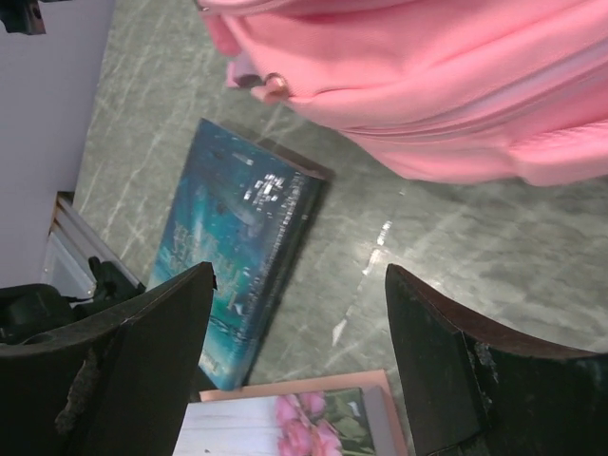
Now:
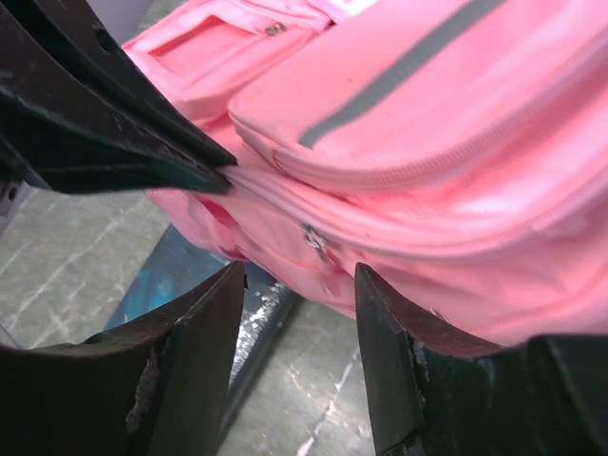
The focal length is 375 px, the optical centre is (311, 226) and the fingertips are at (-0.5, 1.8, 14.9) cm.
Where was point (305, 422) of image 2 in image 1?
[337, 305]
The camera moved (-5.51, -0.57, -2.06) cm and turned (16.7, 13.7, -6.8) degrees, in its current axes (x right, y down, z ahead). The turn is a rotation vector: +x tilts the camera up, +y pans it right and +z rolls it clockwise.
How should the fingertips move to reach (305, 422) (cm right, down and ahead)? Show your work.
In image 1: (337, 305)
Lens distortion: small
Without the rotation = (337, 305) rotated by (-16.7, -13.7, 6.8) degrees = (226, 430)
Shift in x = 226 - 305 = -79 px
Pixels from centre = 226 - 311 = -85 px
Depth = (focal length * move right - pixels from centre * move ahead) / shift = (375 * (-5.51) - (-85) * (-2.06)) / (-79) = (-2066.25 - 175.1) / (-79) = -2241.35 / (-79) = 28.4 cm
Right of the camera ~ -0.5 cm
Down from the camera ~ 15.0 cm
Offset = (right, down, depth) - fingertips = (-0.5, 15.0, 28.4) - (-0.5, 1.8, 14.9) = (0.0, 13.2, 13.5) cm
Would the fingertips close on that exact spot? no
